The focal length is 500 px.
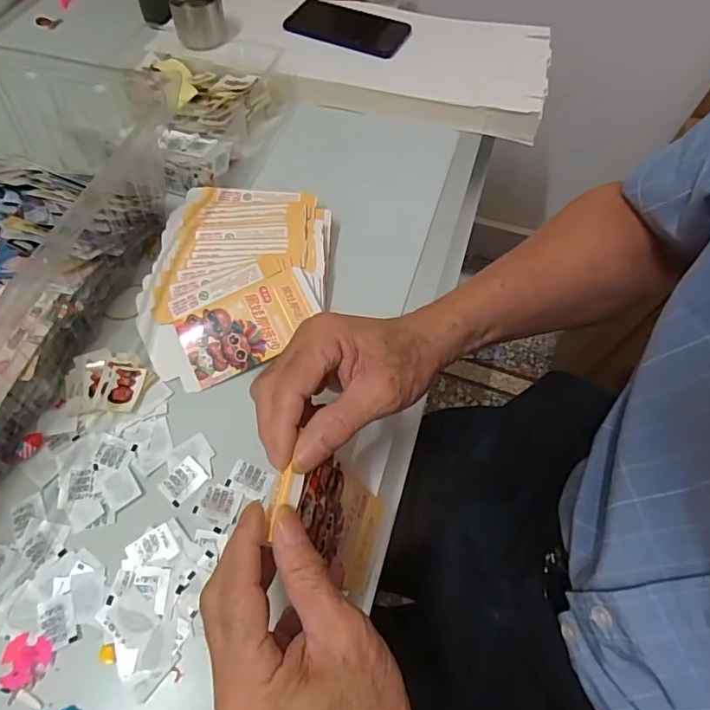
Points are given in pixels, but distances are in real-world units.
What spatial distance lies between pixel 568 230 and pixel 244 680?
344mm

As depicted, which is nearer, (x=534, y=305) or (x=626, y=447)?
(x=626, y=447)

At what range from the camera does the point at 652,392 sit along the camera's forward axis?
28.3cm

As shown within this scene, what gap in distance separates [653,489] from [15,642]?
396mm

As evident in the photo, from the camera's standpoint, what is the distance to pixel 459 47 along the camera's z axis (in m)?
0.663

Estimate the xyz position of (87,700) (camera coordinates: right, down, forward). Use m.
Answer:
(-0.167, 0.214, 0.311)

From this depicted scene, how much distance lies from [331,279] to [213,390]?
0.151 metres

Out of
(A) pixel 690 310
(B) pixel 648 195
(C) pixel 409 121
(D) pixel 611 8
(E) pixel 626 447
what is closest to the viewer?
(A) pixel 690 310

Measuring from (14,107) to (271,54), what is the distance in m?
0.287

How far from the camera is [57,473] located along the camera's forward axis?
14.71 inches

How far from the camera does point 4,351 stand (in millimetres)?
353

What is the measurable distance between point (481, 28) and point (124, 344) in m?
0.629

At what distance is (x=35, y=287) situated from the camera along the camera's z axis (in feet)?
1.239

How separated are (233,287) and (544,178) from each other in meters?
0.988

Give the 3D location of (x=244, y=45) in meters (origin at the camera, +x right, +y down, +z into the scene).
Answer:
(-0.136, -0.379, 0.587)

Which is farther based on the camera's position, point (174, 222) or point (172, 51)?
point (172, 51)

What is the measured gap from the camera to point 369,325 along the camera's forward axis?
1.026 ft

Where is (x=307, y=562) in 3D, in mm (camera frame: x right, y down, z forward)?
(-25, 104, 257)

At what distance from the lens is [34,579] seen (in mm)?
339

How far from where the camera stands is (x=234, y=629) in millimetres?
232

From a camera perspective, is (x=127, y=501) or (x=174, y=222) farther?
(x=174, y=222)

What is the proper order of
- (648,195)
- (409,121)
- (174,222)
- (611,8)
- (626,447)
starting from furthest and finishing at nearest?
(611,8) → (409,121) → (174,222) → (648,195) → (626,447)

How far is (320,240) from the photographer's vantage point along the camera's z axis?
18.32 inches
